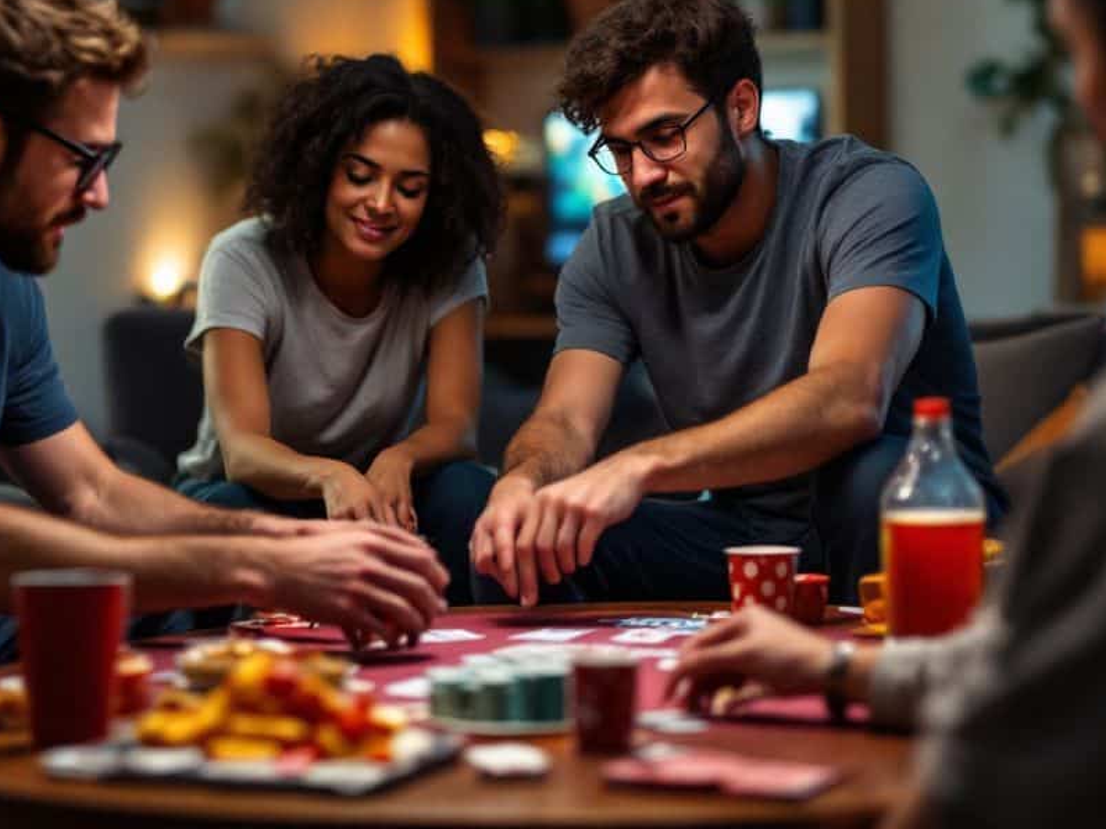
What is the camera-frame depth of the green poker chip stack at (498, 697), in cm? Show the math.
Opposite edges: (427, 694), (568, 694)
Actual size across the view: about 10.6 cm
Apparent size = 568 - 427 = 141 px
Focal length: about 2120 px
Distance = focal length * actual size / apparent size = 2120 * 10.6 / 141 = 159.4 cm
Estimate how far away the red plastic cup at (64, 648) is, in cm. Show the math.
Opposite edges: (70, 569), (81, 744)
Actual size across the view: about 12.6 cm
Apparent size = sqrt((81 - 70)^2 + (744 - 569)^2) = 175 px
Distance = focal length * actual size / apparent size = 2120 * 12.6 / 175 = 152.6 cm
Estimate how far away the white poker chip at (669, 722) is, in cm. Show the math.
Opposite edges: (637, 723), (709, 723)
Actual size across the view: about 5.4 cm
Apparent size = 709 - 637 = 72 px
Distance = focal length * actual size / apparent size = 2120 * 5.4 / 72 = 159.0 cm
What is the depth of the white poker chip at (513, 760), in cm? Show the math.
Opposite edges: (465, 761), (550, 759)
Actual size across the view: about 5.8 cm
Apparent size = sqrt((550 - 465)^2 + (761 - 759)^2) = 85 px
Distance = focal length * actual size / apparent size = 2120 * 5.8 / 85 = 144.7 cm
